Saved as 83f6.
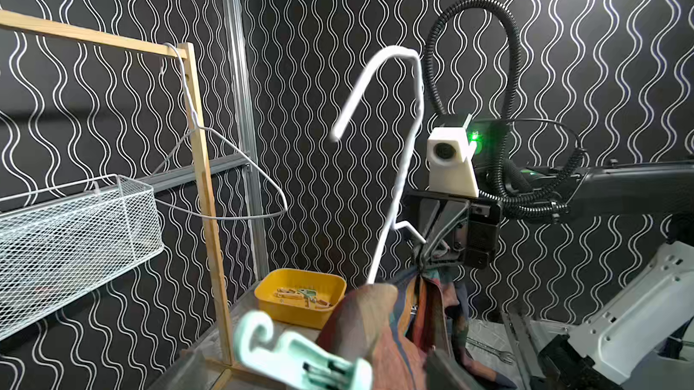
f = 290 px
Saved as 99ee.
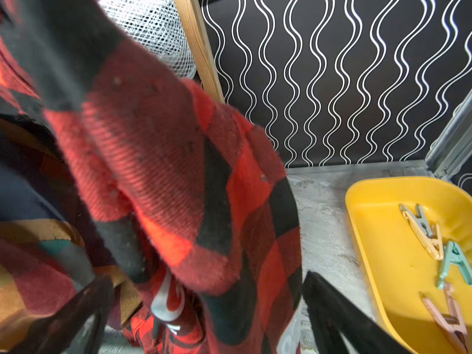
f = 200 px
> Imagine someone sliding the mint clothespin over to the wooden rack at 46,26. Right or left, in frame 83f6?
Left.
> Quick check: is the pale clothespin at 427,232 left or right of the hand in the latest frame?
Right.
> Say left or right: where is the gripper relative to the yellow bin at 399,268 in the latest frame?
Left.
